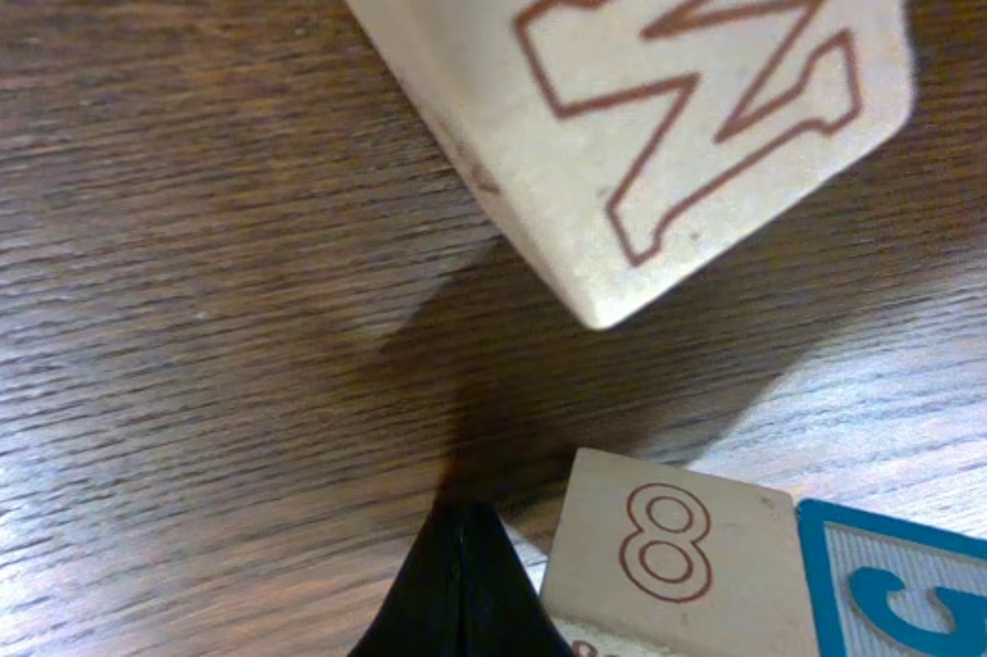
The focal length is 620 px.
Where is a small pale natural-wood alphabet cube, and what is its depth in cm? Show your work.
Position in the image: (676, 565)
Endpoints: (554, 543), (803, 575)
Apparent size = sqrt((803 - 554)**2 + (575 - 543)**2) = 251 px
True size ~ 3.1 cm
Depth = focal length * true size / apparent size = 620 * 3.1 / 251 = 7.7 cm
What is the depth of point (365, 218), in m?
0.069
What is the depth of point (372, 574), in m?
0.098
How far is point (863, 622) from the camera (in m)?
0.072
